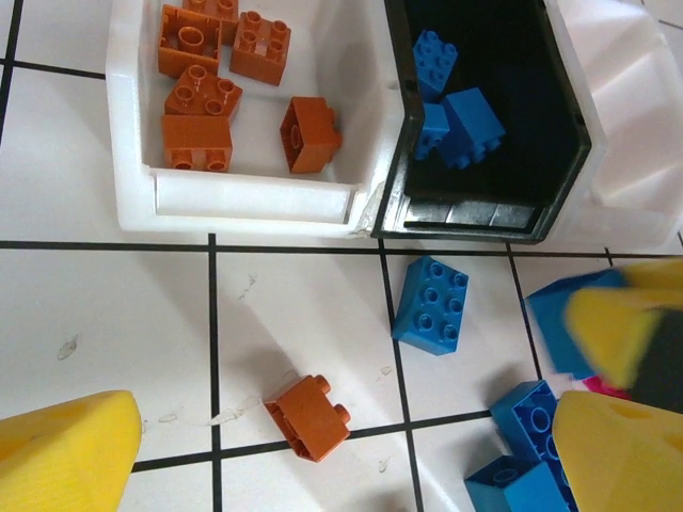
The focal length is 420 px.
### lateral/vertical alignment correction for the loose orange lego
left by 14 mm, down by 69 mm

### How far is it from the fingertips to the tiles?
149 mm

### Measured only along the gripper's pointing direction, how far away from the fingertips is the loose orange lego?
63 mm

